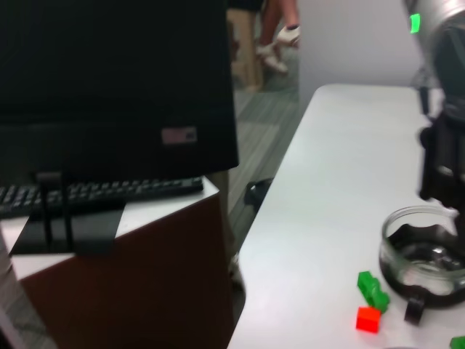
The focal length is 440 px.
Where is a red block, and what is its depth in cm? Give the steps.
Pixel: (368, 318)
Edge pixels: (366, 331), (370, 307)
Apparent size = √((370 − 366)² + (331 − 307)²) = 24 px
Real size ≈ 1.8 cm
Depth = focal length × real size ÷ apparent size = 440 × 1.8 ÷ 24 = 33.0 cm
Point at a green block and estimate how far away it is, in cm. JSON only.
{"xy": [372, 290], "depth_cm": 34.4}
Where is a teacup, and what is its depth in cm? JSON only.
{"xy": [428, 254], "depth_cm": 36.7}
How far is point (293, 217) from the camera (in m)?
0.439
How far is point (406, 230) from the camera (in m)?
0.362
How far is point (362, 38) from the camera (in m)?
0.691
